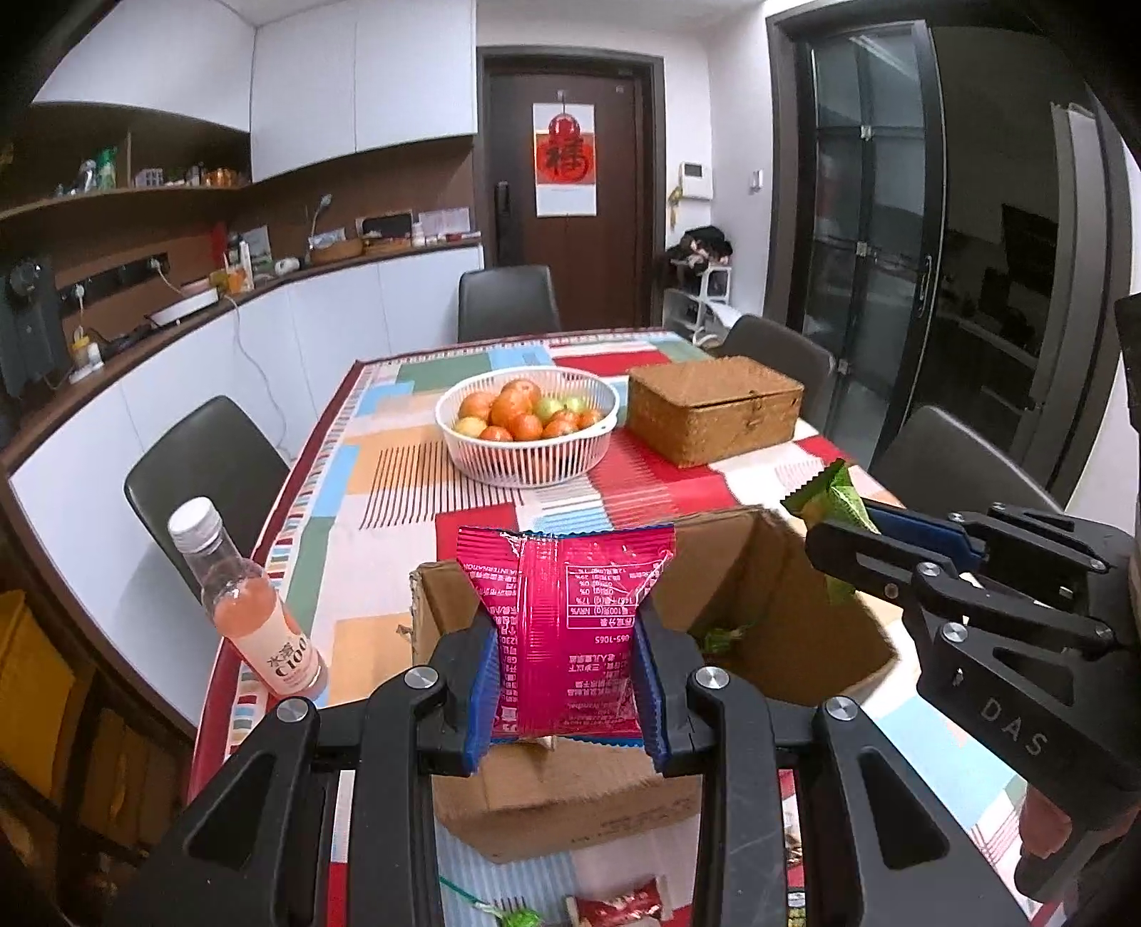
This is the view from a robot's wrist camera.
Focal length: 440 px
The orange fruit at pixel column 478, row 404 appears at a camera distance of 636 millimetres.
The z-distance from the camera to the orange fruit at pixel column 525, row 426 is 534 millimetres.
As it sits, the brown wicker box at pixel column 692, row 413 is 94 millimetres tall.
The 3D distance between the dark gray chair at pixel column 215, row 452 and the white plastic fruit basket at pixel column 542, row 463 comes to 649 millimetres.
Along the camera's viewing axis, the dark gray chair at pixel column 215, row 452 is 640 millimetres out.
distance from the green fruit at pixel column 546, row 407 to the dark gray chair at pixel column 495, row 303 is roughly 1141 millimetres
